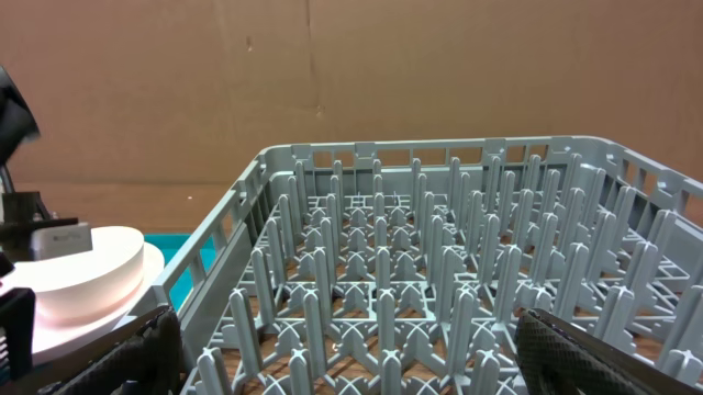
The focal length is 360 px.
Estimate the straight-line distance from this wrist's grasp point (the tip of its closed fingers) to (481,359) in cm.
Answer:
19.4

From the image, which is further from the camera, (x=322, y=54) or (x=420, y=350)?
(x=322, y=54)

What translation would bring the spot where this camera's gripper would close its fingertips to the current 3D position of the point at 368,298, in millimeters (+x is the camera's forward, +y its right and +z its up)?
(262, 20, -68)

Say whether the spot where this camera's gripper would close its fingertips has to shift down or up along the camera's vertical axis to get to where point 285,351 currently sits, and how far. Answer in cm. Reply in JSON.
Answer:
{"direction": "down", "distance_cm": 9.1}

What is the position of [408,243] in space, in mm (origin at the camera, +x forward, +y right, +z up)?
(426, 71, -56)

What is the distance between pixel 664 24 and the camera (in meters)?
0.48

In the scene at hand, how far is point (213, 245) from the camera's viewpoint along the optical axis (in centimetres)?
35.8

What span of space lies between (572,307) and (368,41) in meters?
0.44

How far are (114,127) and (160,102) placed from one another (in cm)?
11.6

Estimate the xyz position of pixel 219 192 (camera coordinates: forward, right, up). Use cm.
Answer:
(63.9, -23.2, 0.6)

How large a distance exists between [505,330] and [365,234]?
0.679ft

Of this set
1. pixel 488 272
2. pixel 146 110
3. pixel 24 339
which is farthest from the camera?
pixel 146 110

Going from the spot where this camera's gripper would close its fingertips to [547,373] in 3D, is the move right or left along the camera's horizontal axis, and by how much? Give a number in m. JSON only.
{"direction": "right", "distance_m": 0.046}

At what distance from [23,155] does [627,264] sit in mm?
1021

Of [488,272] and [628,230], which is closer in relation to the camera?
[488,272]

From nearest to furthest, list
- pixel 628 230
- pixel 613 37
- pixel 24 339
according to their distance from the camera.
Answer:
pixel 24 339
pixel 628 230
pixel 613 37

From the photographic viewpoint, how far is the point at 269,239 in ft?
1.18

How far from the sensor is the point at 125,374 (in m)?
0.07

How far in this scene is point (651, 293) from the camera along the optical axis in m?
0.33

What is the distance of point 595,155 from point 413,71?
283 millimetres

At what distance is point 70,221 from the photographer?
269mm

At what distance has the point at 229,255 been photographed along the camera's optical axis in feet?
1.16

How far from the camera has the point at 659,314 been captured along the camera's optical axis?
1.022ft

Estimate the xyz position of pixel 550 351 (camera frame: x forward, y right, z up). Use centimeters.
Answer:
(8.0, 4.6, -3.5)

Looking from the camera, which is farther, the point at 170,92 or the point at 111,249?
the point at 170,92

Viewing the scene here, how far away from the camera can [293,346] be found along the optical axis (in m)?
0.29

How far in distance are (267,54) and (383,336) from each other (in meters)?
0.47
